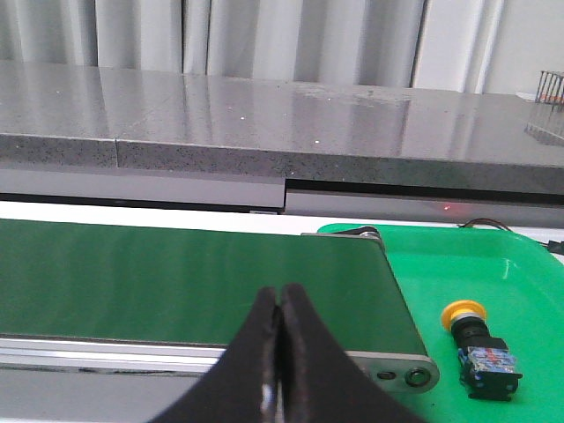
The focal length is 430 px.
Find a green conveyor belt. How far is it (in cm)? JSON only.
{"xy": [177, 278], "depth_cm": 33.2}
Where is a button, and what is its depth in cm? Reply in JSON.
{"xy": [480, 348], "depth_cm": 34.0}
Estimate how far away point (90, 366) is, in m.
0.273
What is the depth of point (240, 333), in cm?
8.7
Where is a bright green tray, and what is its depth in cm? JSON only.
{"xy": [520, 265], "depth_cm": 49.9}
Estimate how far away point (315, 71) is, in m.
1.136
